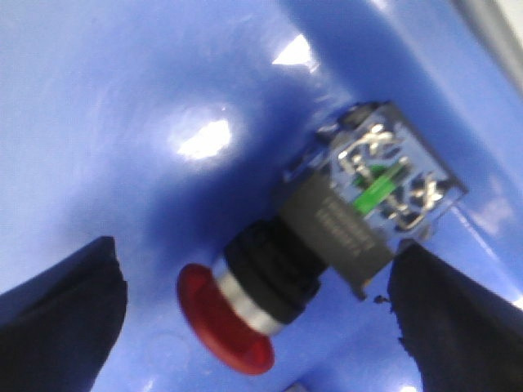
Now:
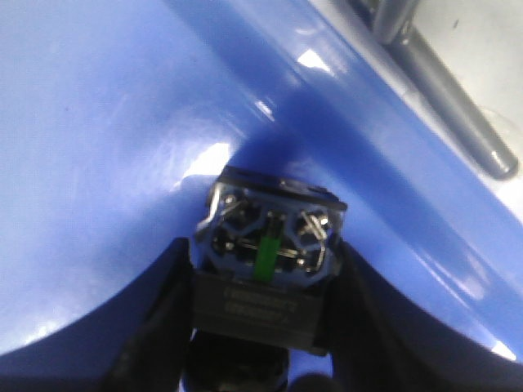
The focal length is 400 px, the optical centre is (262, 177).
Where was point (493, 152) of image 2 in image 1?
out of view
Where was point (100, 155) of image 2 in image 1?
[124, 77]
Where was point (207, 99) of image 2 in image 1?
[236, 20]
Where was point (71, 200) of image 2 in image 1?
[93, 123]
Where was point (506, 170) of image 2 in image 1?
out of view
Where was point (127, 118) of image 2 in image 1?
[153, 37]
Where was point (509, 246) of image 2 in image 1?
out of view
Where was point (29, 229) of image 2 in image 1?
[50, 152]
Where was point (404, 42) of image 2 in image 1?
out of view
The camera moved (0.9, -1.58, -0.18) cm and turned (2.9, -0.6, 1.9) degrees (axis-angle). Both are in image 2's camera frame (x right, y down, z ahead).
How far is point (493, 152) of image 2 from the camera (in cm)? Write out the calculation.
Match in image 1: out of view, so can't triangulate
Depth by eye ≈ 11.8 cm
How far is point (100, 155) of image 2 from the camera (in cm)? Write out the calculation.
Match in image 1: (124, 77)
Lens distortion: small
Corrected for the turn = (124, 77) rotated by (-2.9, 0.6, -1.9) degrees = (127, 103)
Parallax in y = 103 - 155 = -52 px
Pixels from centre = 103 - 177 = -74 px
Depth = (focal length × move down - pixels from centre × move ahead) / parallax = (400 × (-1.58) - (-74) × (-0.18)) / (-52) = (-632 - 13.32) / (-52) = -645.32 / (-52) = 12.4 cm
